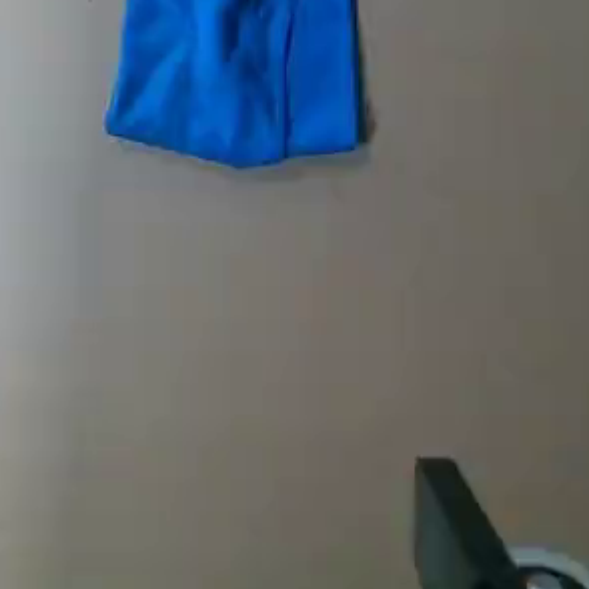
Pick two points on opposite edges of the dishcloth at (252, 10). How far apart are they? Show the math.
True size ≈ 15.1 cm
Edge pixels: (123, 12), (357, 9)
Apparent size = √((357 - 123)² + (12 - 9)²) = 234 px
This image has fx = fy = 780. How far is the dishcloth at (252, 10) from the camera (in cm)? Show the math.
Distance = focal length × true size / apparent size = 780 × 15.1 / 234 = 50.3 cm
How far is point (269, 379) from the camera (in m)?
0.558
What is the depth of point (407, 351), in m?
0.553
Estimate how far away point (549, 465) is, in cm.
56.9
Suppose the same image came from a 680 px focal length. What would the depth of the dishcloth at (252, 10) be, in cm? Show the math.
Distance = focal length × true size / apparent size = 680 × 15.1 / 234 = 43.9 cm
